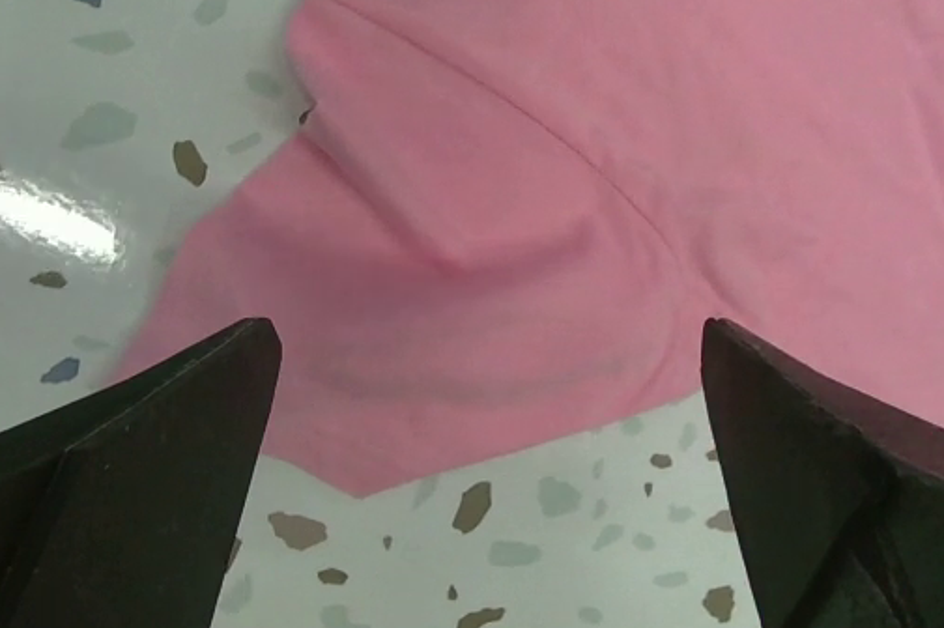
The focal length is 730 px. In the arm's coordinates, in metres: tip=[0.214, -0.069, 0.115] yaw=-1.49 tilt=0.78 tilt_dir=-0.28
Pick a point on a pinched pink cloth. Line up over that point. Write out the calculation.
Pinched pink cloth: at (673, 47)
Spot straight below the gripper: (397, 252)
Error right in the image ≈ 0.101 m
Error up in the image ≈ 0.070 m
Image right, in the arm's axes = (cos(yaw), sin(yaw)) = (cos(-1.49), sin(-1.49)) = (0.081, -0.997)
Image up, in the arm's axes = (-sin(yaw), cos(yaw)) = (0.997, 0.081)
Move = error right × image right + error up × image up = 0.101 × (0.081, -0.997) + 0.070 × (0.997, 0.081) = (0.078, -0.095) m
Target = tip + move = (0.214, -0.069) + (0.078, -0.095) = (0.292, -0.164) m
Length of the move = √(0.078² + (-0.095)²) = 0.123 m
Lined up to begin with (within 0.02 m)? 0.123 ≥ 0.02, so no
